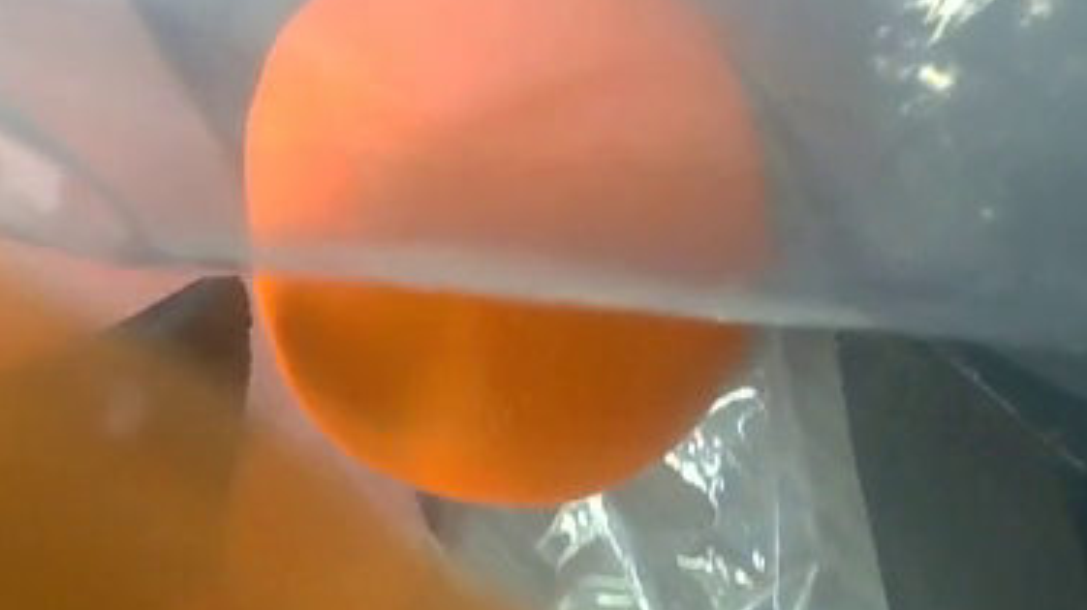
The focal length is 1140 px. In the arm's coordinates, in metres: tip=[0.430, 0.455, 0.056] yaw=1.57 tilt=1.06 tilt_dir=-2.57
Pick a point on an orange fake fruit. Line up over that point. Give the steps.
Orange fake fruit: at (498, 242)
Going straight down, the gripper lands at: (538, 312)
Error right in the picture ≈ 0.018 m, ignoring height (the point only appears left of the landing spot because of the viewpoint)
Error up in the picture ≈ 0.012 m
Picture right, in the arm's axes = (cos(yaw), sin(yaw)) = (cos(1.57), sin(1.57)) = (0.001, 1.000)
Picture up, in the arm's axes = (-sin(yaw), cos(yaw)) = (-1.000, 0.001)
Move = error right × picture right + error up × picture up = 0.018 × (0.001, 1.000) + 0.012 × (-1.000, 0.001) = (-0.012, 0.018) m
Goal = tip + move = (0.430, 0.455) + (-0.012, 0.018) = (0.418, 0.473) m
Length of the move = √((-0.012)² + 0.018²) = 0.022 m
Lined up already (within 0.02 m)? 0.022 ≥ 0.02, so no
